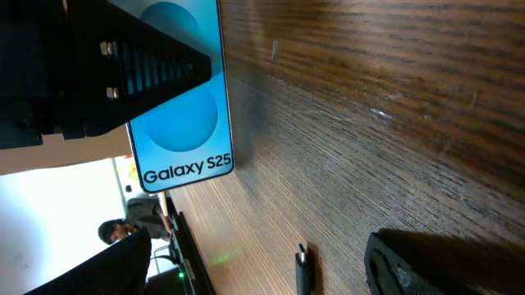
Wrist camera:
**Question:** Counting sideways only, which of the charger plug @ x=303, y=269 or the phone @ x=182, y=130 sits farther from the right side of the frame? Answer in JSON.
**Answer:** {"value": "the phone"}

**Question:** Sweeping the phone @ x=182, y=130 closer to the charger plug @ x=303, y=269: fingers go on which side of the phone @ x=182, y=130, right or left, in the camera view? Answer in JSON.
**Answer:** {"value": "left"}

